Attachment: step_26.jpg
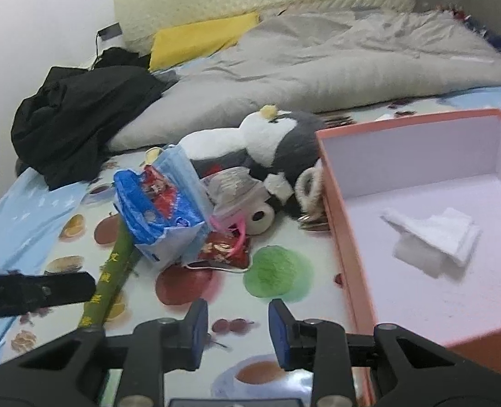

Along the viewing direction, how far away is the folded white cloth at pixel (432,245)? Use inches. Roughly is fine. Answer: 14 inches
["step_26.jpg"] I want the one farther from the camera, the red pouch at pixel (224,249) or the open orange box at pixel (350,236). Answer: The red pouch
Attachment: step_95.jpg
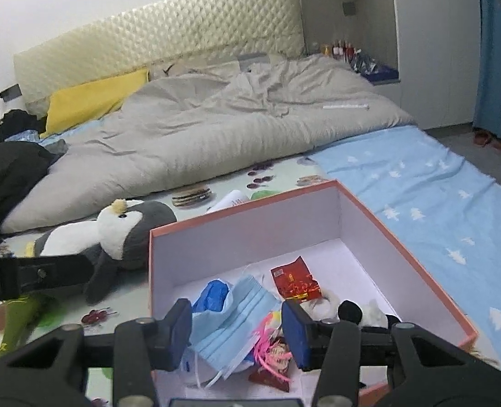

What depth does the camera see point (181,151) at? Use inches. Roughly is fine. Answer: 32 inches
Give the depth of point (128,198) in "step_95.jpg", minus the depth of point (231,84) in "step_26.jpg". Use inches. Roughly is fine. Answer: -5 inches
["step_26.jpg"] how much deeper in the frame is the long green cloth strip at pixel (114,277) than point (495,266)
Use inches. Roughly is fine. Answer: 5 inches
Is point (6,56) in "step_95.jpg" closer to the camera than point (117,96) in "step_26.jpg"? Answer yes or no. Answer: No
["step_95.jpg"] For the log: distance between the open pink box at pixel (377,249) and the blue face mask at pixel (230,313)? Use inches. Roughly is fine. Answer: 9 inches
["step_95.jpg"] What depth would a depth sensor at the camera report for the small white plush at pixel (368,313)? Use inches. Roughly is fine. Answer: 15 inches
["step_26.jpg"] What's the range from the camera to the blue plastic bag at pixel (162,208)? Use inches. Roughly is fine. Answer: 18 inches
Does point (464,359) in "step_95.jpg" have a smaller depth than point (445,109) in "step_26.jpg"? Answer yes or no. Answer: Yes
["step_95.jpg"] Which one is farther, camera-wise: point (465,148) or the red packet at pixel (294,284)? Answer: Point (465,148)
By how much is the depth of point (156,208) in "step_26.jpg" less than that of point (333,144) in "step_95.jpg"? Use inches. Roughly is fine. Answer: 17 inches
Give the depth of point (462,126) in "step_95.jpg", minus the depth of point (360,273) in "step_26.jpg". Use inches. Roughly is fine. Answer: 71 inches
